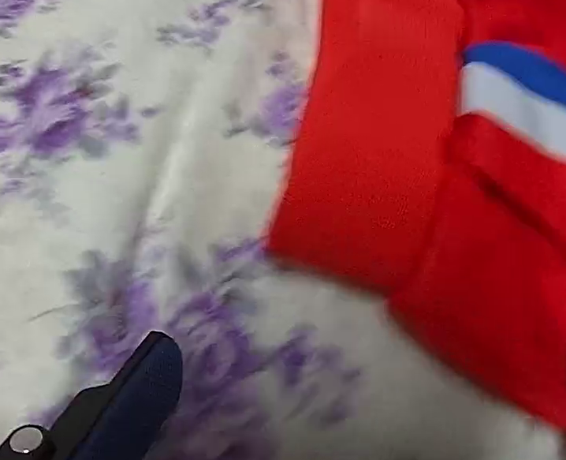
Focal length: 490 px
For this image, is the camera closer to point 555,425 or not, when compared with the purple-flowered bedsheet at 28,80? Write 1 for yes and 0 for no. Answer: 1
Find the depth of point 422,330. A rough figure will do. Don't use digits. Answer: Eleven centimetres.
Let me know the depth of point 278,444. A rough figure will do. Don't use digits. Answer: Ten centimetres.
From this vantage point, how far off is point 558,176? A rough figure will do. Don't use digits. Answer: Eleven centimetres.
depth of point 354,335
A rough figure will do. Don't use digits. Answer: Eleven centimetres.
